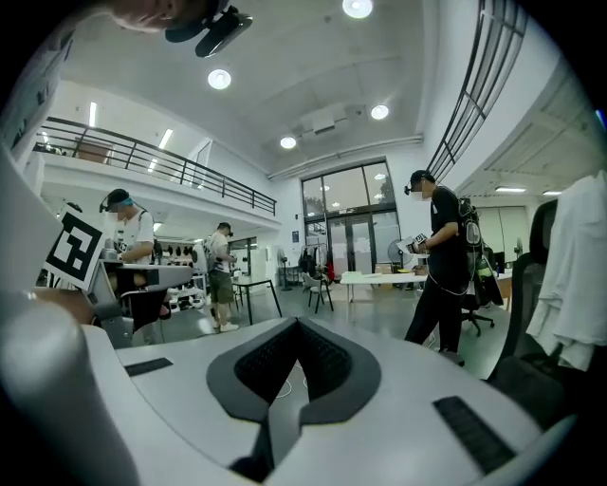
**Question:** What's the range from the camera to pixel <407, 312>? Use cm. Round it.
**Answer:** Maybe 206 centimeters.

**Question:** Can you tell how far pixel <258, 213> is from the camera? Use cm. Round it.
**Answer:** It's roughly 490 centimeters from the lens.

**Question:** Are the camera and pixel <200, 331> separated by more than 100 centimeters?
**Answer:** yes

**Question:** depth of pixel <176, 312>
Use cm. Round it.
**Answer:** Around 247 centimeters.

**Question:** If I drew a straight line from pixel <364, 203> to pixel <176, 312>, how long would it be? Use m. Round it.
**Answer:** Roughly 6.32 meters.

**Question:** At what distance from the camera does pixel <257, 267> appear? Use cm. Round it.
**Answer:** I'd estimate 567 centimeters.

